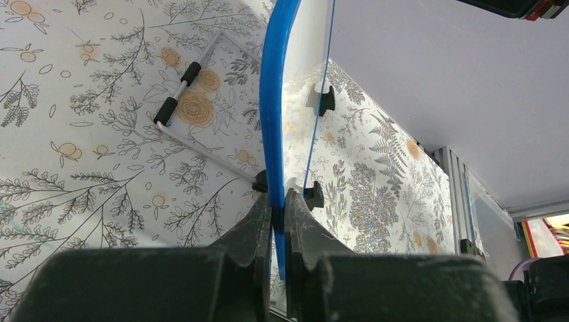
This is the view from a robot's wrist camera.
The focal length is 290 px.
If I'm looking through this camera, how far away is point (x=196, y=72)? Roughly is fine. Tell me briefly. The distance between the lens and point (x=196, y=72) is 28 centimetres.
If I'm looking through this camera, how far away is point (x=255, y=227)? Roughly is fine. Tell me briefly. The distance between the lens and point (x=255, y=227) is 10 centimetres.
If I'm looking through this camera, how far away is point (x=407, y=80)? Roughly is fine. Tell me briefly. The distance between the lens and point (x=407, y=80) is 53 centimetres.
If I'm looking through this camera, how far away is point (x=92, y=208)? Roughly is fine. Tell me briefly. The distance between the lens and point (x=92, y=208) is 19 centimetres.
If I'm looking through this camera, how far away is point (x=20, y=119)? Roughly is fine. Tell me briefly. The distance between the lens and point (x=20, y=119) is 19 centimetres.
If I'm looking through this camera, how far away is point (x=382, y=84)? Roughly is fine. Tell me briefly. The distance between the lens and point (x=382, y=84) is 54 centimetres.
